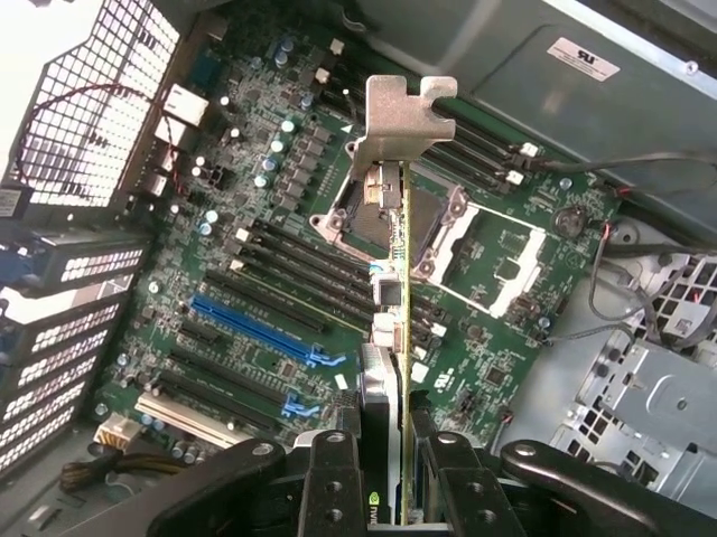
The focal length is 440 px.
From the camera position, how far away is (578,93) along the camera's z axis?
228mm

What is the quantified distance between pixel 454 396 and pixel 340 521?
26.9 cm

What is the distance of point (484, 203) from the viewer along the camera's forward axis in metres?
0.311

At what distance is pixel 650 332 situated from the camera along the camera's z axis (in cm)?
30.5

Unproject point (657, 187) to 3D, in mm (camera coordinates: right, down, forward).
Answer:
(196, -57, 285)

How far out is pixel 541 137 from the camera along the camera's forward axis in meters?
0.301

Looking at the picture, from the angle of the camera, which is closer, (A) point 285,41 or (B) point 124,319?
(A) point 285,41

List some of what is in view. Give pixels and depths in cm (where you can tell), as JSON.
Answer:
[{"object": "gpu", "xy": [404, 256]}, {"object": "motherboard", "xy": [224, 256], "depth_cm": 31.0}]

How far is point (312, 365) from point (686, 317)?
25.8 centimetres

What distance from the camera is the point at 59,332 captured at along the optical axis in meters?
0.238

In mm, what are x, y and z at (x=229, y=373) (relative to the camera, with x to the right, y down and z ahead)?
(-93, 72, 319)

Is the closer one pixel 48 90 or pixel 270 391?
pixel 48 90

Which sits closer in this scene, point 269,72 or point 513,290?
point 513,290

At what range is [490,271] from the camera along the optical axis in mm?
318

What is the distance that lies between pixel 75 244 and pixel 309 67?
0.182 m

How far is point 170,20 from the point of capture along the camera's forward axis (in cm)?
24.1

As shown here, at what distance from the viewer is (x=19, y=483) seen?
0.833 feet

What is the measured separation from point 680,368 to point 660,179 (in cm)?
11.5
